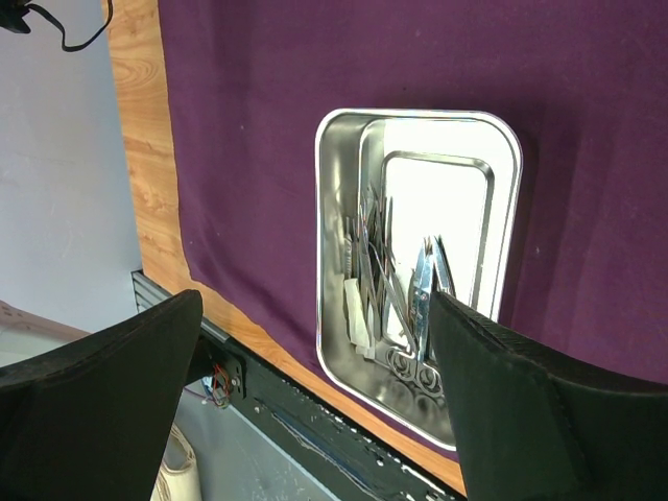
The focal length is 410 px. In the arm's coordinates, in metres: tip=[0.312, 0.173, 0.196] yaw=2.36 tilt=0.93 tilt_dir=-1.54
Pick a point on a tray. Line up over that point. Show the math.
Tray: at (446, 166)
Going straight down, the gripper lands at: (507, 223)
Gap right in the image ≈ -0.047 m
Gap up in the image ≈ 0.035 m
Image right, in the arm's axes = (cos(yaw), sin(yaw)) = (cos(2.36), sin(2.36)) = (-0.710, 0.704)
Image up, in the arm's axes = (-sin(yaw), cos(yaw)) = (-0.704, -0.710)
Move = gap right · image right + gap up · image up = -0.047 · (-0.710, 0.704) + 0.035 · (-0.704, -0.710) = (0.009, -0.058) m
Goal = tip + move = (0.312, 0.173) + (0.009, -0.058) = (0.321, 0.115) m
Length of the move = √(0.009² + (-0.058)²) = 0.059 m
Lined up before moving (within 0.02 m)? 0.059 ≥ 0.02, so no
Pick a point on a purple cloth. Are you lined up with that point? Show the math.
Purple cloth: at (571, 72)
Going straight down, the gripper lands at: (507, 223)
Gap right in the image ≈ 0.027 m
Gap up in the image ≈ 0.092 m
Image right, in the arm's axes = (cos(yaw), sin(yaw)) = (cos(2.36), sin(2.36)) = (-0.710, 0.704)
Image up, in the arm's axes = (-sin(yaw), cos(yaw)) = (-0.704, -0.710)
Move = gap right · image right + gap up · image up = 0.027 · (-0.710, 0.704) + 0.092 · (-0.704, -0.710) = (-0.084, -0.046) m
Goal = tip + move = (0.312, 0.173) + (-0.084, -0.046) = (0.228, 0.127) m
Length of the move = √((-0.084)² + (-0.046)²) = 0.096 m
Lined up (within 0.02 m)? 0.096 ≥ 0.02, so no
